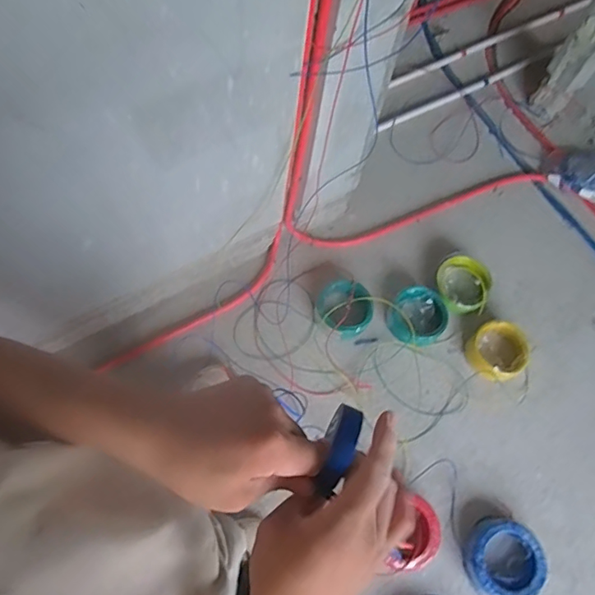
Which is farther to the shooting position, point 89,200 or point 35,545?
point 89,200

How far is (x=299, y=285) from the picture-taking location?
162.4cm

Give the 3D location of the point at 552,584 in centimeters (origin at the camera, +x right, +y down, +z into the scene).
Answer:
(70.0, 78.8, 142.2)

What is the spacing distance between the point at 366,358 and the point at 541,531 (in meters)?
0.687

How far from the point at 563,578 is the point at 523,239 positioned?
3.396ft

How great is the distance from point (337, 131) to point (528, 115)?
102.4 cm

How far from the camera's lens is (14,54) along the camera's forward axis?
69.5cm

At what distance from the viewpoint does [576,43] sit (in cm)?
169.9

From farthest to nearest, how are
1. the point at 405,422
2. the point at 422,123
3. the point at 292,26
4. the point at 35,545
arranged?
the point at 422,123 > the point at 405,422 > the point at 292,26 > the point at 35,545

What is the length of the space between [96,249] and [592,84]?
1.779 meters

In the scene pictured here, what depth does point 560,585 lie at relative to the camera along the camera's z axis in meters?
1.421

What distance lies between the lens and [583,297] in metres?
1.719

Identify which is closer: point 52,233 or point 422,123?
point 52,233

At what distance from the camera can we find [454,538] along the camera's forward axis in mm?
1437

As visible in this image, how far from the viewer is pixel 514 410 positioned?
5.158 feet

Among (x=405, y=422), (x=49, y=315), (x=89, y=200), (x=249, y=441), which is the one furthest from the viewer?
(x=405, y=422)

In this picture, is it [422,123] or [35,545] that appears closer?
[35,545]

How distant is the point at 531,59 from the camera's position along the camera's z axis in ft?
6.757

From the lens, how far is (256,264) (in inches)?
66.61

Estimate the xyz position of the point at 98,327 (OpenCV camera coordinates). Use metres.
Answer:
(-0.583, 0.088, 1.515)

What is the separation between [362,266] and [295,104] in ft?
2.338

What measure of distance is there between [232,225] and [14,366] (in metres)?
1.057

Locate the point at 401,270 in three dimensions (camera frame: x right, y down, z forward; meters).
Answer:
(0.345, -0.089, 1.721)
